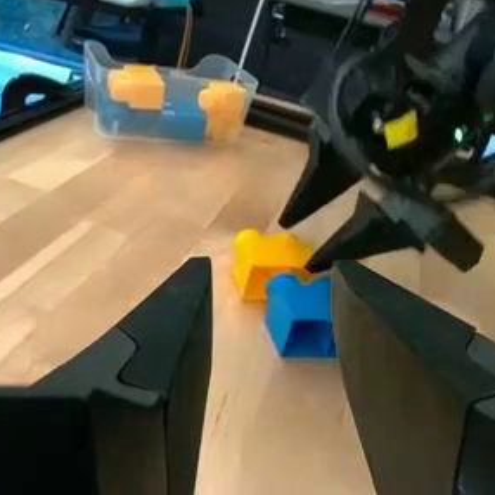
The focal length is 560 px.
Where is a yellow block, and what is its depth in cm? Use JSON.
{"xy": [269, 255], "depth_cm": 41.5}
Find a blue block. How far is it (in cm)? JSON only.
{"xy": [300, 312], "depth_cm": 35.7}
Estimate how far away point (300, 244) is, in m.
0.434
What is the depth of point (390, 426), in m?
0.078
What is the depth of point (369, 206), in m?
0.368
